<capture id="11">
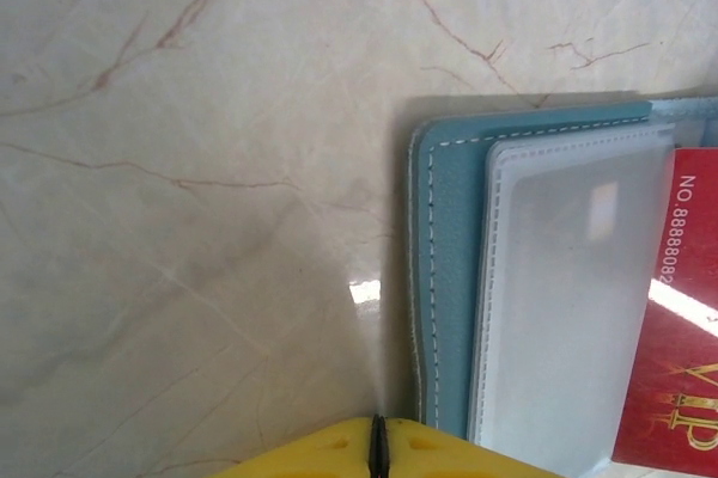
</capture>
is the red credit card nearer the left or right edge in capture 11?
right
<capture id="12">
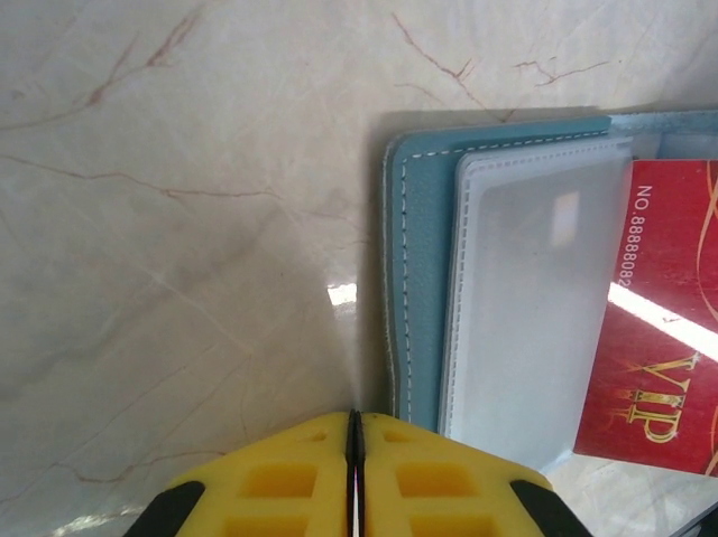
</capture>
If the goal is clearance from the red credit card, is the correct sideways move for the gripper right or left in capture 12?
left
